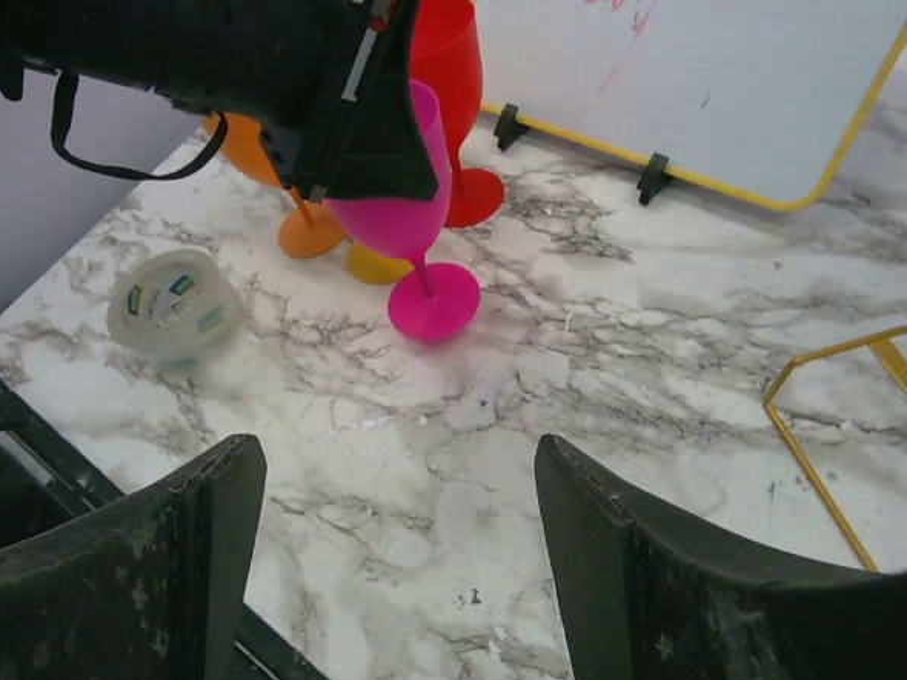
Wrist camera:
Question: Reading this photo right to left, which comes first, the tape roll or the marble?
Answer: the marble

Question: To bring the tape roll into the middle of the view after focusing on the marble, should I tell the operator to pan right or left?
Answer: left

